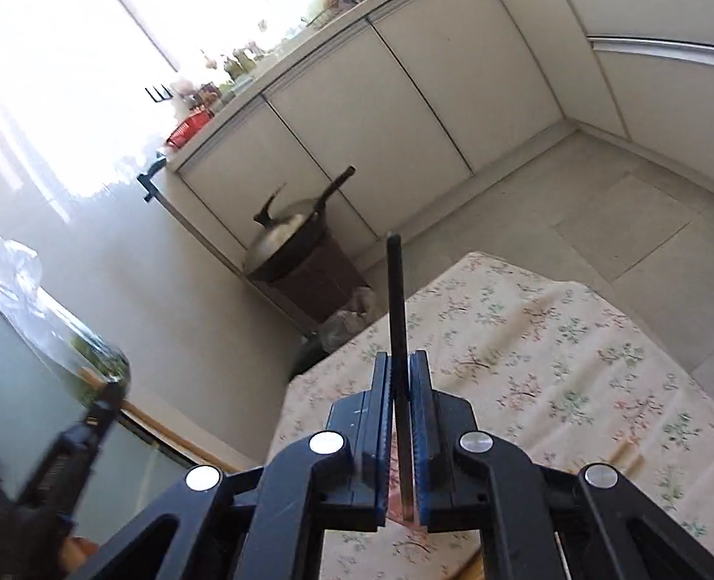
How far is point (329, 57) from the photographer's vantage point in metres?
1.07

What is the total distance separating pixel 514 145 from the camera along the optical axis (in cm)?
124.4

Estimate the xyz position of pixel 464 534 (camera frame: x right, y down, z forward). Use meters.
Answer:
(0.105, 0.261, 0.355)

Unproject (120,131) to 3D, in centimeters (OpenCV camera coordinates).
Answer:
(-78.1, -49.1, 105.0)

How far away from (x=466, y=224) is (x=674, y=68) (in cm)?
85.9

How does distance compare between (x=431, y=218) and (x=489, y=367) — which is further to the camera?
(x=431, y=218)

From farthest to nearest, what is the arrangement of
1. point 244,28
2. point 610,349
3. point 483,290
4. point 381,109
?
point 244,28 > point 381,109 > point 483,290 > point 610,349

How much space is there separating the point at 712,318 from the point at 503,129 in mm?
938

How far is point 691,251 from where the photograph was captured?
0.62m

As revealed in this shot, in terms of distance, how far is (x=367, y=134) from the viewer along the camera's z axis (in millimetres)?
1207

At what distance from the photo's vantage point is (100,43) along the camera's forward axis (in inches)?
44.97

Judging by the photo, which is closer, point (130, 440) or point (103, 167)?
point (130, 440)

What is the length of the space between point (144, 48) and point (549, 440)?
7.012ft

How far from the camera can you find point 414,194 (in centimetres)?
133.3

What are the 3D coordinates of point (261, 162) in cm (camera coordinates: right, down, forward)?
(-32.2, -41.1, 124.1)

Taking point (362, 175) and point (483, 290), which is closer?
point (483, 290)

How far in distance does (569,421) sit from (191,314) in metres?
0.89

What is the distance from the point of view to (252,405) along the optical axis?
0.98 metres

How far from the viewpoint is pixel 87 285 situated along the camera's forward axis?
2.274 feet

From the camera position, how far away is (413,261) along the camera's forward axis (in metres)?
1.34

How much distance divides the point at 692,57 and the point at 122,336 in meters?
1.21

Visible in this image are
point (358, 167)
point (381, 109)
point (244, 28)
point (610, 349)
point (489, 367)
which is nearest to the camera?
point (610, 349)

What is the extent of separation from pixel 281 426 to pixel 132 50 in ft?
5.64
